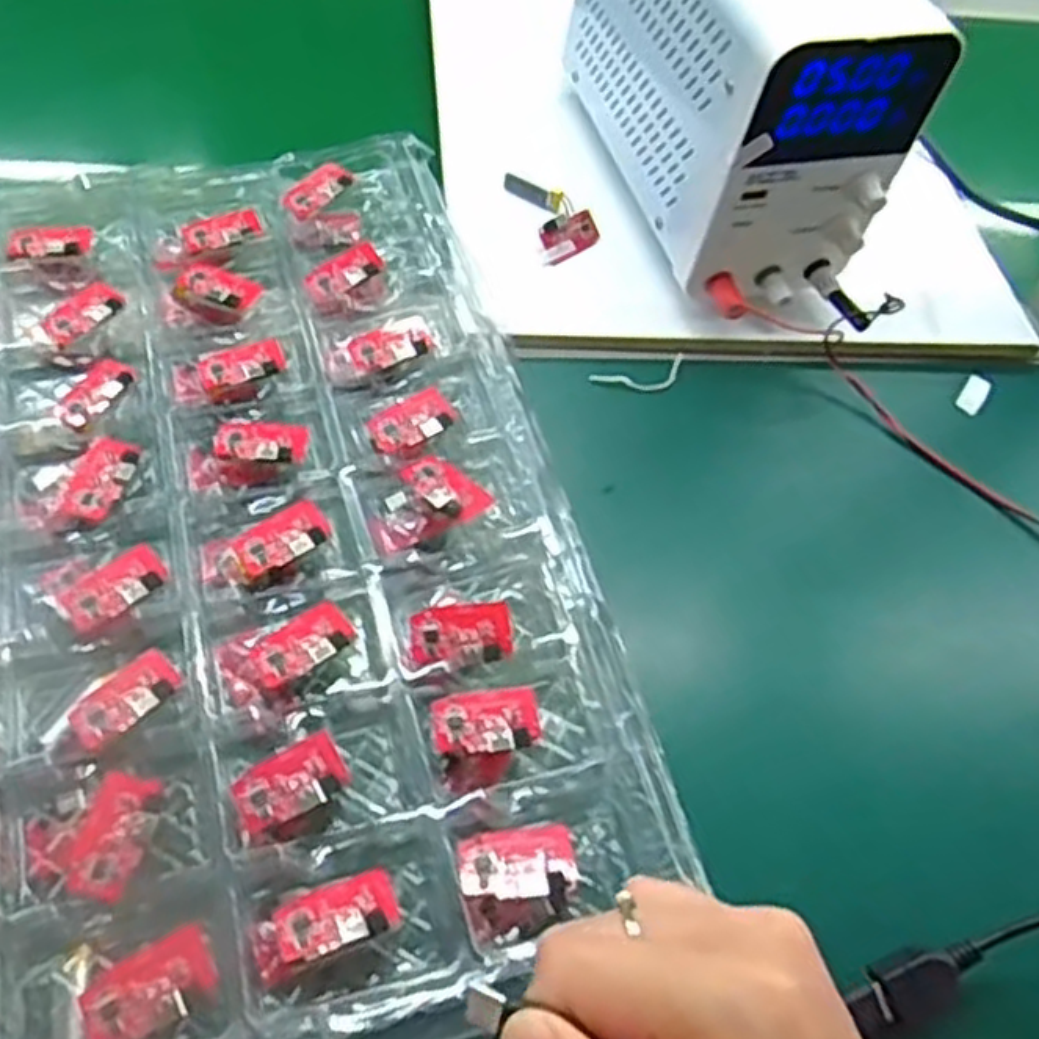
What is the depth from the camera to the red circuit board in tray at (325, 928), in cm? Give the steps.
Opposite edges: (253, 959), (395, 888)
Real size across the view ≈ 4.7 cm
Apparent size = √((395 − 253)² + (959 − 888)²) = 159 px
Focal length ≈ 990 px
Depth = focal length × real size / apparent size = 990 × 4.7 / 159 = 29.3 cm
